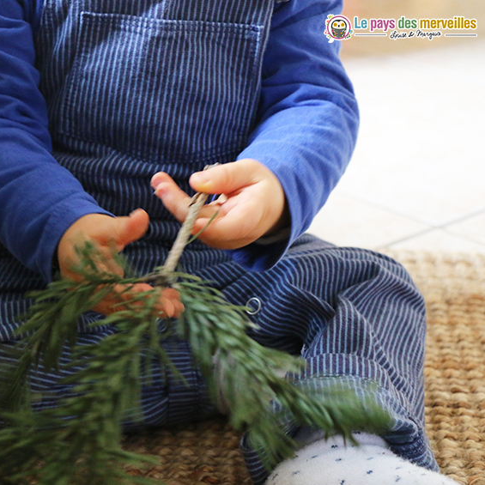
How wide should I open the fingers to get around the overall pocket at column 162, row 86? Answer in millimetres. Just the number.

120

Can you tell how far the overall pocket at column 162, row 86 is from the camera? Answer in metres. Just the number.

0.695

